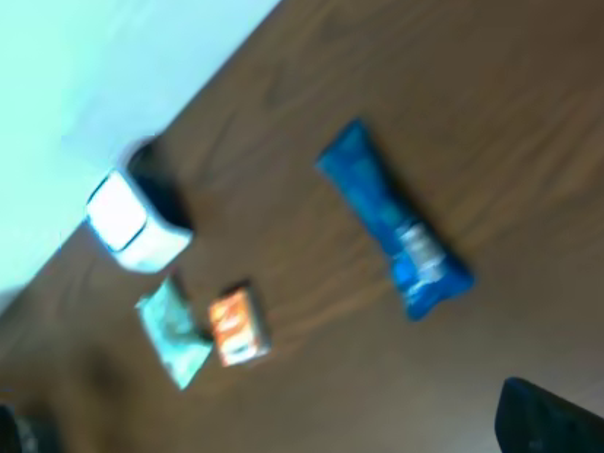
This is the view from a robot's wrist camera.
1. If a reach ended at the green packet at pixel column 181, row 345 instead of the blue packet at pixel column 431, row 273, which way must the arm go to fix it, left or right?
right
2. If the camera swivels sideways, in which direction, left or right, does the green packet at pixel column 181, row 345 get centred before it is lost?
left
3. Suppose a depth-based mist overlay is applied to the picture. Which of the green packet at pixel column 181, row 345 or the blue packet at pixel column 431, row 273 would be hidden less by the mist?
the blue packet
